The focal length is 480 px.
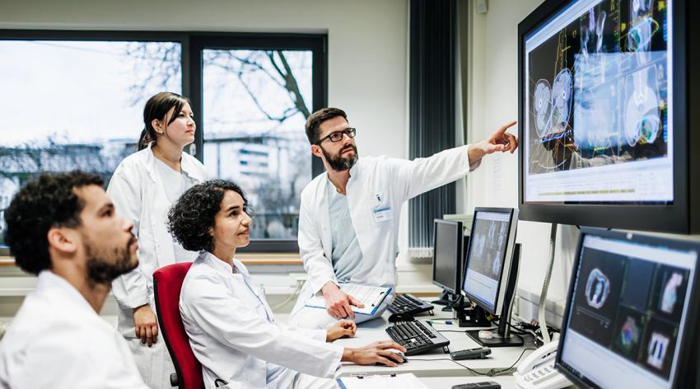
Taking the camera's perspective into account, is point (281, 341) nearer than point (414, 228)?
Yes

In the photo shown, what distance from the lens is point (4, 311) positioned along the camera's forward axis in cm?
307

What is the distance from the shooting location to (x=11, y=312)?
308 centimetres

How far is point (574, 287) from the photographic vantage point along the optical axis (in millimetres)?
1012

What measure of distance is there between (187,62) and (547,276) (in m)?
2.70

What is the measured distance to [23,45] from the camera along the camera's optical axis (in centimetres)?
325

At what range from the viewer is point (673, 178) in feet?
3.28

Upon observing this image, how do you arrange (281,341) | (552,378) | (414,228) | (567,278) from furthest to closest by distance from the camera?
1. (414,228)
2. (567,278)
3. (281,341)
4. (552,378)

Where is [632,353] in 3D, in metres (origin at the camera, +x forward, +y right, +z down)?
(0.79, 0.47, 0.26)

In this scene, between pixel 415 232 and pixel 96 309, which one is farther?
pixel 415 232

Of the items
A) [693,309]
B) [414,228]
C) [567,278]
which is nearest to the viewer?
[693,309]

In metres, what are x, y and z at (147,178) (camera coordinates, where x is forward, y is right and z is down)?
(2.10, -0.89, -0.07)

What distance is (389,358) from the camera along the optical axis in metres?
1.37

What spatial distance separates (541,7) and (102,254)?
1535 mm

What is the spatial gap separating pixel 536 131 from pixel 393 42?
1.75 metres

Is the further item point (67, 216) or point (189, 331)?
point (189, 331)

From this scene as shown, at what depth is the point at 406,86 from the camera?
3170 millimetres

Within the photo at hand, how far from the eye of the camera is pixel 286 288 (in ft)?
10.0

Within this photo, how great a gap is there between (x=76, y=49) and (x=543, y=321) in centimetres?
336

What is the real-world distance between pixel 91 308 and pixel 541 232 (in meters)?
1.73

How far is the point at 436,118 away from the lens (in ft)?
9.96

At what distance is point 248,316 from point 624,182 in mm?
1068

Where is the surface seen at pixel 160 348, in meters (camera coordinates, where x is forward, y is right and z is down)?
(1.95, -0.78, 0.63)
